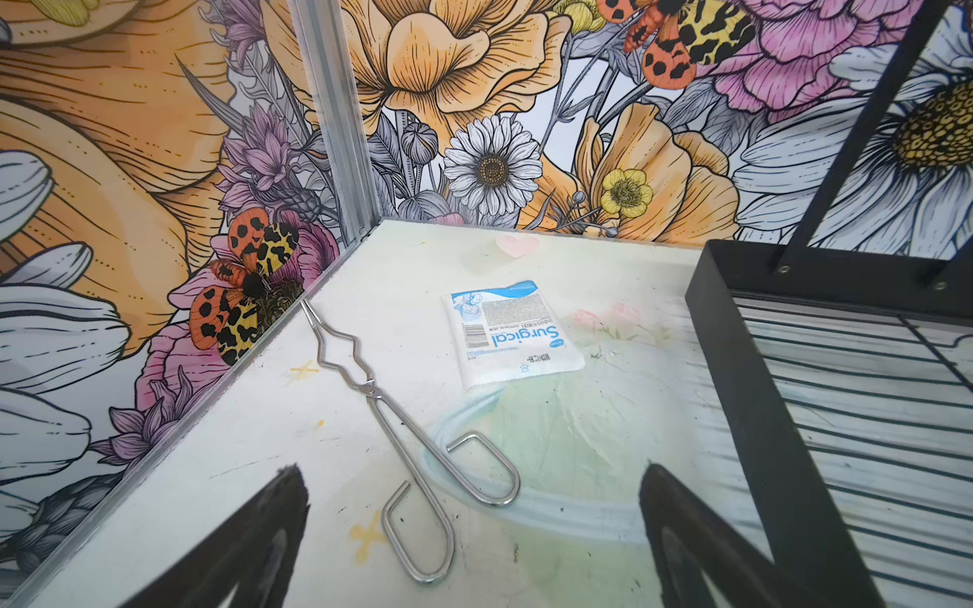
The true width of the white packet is 3.6 inches.
